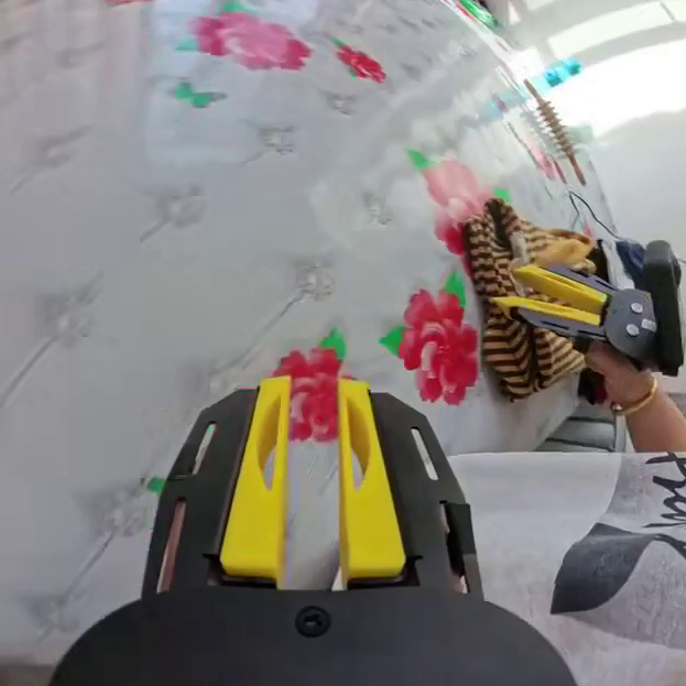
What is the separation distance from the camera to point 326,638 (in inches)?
1.48

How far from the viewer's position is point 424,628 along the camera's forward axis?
0.129ft

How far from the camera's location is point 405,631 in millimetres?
39

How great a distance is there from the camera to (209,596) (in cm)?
4.2

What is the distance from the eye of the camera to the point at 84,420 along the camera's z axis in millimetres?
119

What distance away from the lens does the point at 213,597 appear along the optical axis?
0.136 feet

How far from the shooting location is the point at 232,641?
3.5 centimetres

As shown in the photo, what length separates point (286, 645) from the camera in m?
0.036
